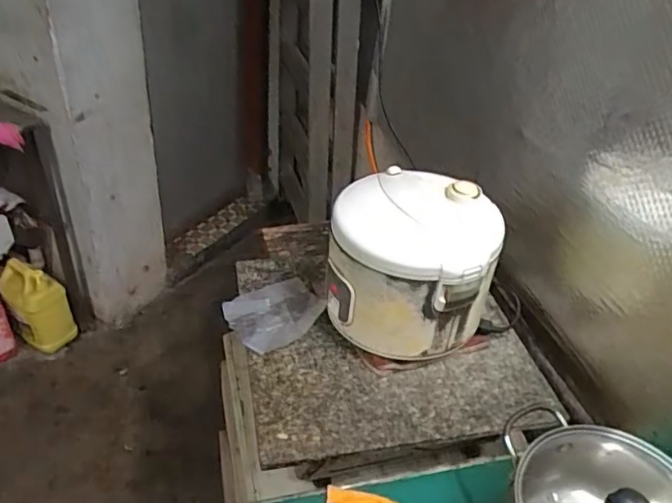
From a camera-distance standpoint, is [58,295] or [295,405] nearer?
[295,405]

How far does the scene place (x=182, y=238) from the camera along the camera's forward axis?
89.58 inches

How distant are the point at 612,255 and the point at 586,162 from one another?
5.72 inches

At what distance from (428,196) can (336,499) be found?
1.485 feet

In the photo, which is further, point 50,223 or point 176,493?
point 50,223

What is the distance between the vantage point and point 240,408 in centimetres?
108.1

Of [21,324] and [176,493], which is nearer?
[176,493]

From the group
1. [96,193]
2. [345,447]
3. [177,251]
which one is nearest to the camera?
[345,447]

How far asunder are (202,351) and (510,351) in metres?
1.184

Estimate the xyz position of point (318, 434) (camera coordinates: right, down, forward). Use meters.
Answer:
(-0.025, 0.261, 0.814)

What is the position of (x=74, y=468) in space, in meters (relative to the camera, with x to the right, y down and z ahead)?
(-0.742, 0.617, 1.627)

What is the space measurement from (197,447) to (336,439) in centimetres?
95.6

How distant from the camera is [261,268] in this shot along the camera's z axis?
111.3 centimetres

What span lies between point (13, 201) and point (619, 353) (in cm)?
175.3

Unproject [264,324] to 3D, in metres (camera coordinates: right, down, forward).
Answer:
(-0.124, 0.126, 0.989)

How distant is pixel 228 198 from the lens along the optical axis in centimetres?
241.9

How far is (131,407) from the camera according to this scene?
69.05 inches

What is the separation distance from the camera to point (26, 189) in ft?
5.783

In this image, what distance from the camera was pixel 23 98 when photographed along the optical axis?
5.197ft

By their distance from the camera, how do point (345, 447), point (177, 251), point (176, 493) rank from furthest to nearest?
point (177, 251), point (176, 493), point (345, 447)

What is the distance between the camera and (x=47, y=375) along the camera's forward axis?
187.3 cm

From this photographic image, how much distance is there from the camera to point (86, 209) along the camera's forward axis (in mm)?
1739

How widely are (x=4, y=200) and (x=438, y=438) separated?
1.609 meters
